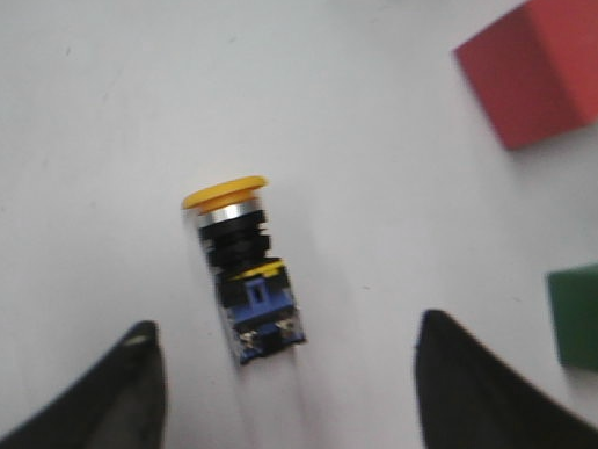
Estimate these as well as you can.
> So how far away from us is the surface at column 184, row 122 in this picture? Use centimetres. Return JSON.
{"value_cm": 25.1}
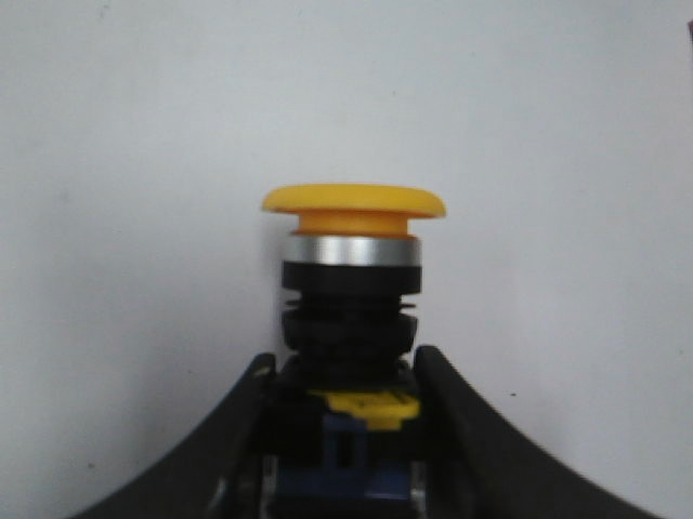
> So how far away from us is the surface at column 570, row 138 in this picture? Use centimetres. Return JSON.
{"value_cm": 16.1}
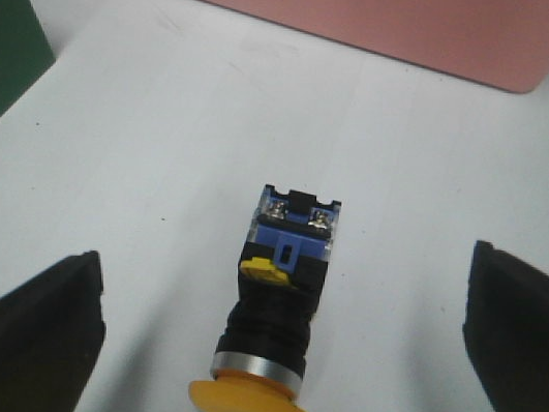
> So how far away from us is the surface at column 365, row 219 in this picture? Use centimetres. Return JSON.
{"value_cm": 22.1}
